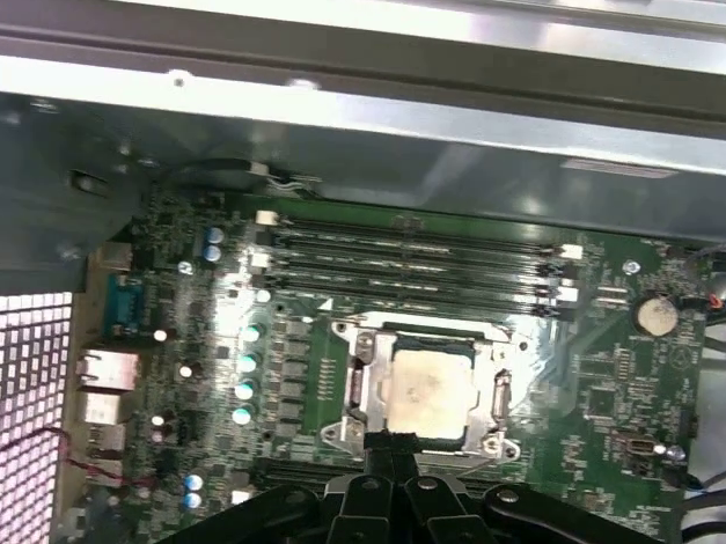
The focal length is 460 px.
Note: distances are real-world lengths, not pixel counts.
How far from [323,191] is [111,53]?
0.469 feet

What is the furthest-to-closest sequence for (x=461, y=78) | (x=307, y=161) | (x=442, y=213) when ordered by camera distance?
(x=442, y=213), (x=307, y=161), (x=461, y=78)

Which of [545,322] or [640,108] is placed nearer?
[640,108]

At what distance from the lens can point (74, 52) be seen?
86mm

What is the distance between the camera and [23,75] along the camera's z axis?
8.6 centimetres

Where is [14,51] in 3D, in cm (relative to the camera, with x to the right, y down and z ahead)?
(-6.5, -4.1, 8.6)

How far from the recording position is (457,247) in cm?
23.7

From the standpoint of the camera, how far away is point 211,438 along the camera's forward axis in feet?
0.78

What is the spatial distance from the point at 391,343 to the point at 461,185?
89mm

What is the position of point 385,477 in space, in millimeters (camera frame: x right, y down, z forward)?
(6, 55, 122)

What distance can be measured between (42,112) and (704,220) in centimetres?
23.9

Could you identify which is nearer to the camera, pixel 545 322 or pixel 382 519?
pixel 382 519

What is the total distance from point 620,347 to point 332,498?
194 millimetres

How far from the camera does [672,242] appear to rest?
9.45 inches

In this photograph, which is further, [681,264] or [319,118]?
[681,264]

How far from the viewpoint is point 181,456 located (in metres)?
0.24

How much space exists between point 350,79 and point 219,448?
0.688 feet

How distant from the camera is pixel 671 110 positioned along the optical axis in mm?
87

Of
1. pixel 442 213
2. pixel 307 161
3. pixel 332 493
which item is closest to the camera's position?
pixel 332 493

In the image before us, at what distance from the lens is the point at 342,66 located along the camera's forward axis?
0.09 m

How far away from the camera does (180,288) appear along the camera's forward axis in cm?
23.7

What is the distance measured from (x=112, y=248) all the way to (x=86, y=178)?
6.6cm

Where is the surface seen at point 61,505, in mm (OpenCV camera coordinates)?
(-135, 105, 202)
